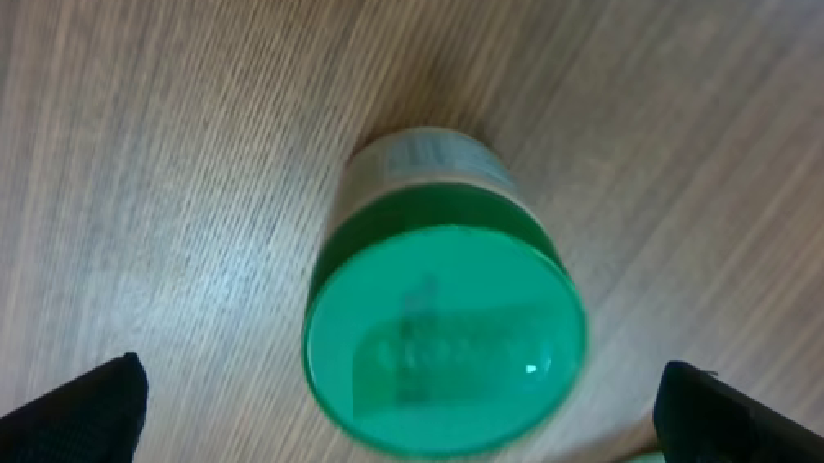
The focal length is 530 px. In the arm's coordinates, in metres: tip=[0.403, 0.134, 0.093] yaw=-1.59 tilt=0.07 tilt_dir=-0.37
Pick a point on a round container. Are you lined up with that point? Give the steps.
Round container: at (447, 323)
Going straight down, the gripper lands at: (398, 306)
Error right in the image ≈ 0.011 m
Error up in the image ≈ -0.005 m
Image right, in the arm's axes = (cos(yaw), sin(yaw)) = (cos(-1.59), sin(-1.59)) = (-0.019, -1.000)
Image up, in the arm's axes = (-sin(yaw), cos(yaw)) = (1.000, -0.019)
Move = error right × image right + error up × image up = 0.011 × (-0.019, -1.000) + (-0.005) × (1.000, -0.019) = (-0.005, -0.011) m
New position = tip + move = (0.403, 0.134) + (-0.005, -0.011) = (0.398, 0.123) m
Length of the move = √((-0.005)² + (-0.011)²) = 0.012 m
Lined up (within 0.02 m)? 0.012 < 0.02, so yes
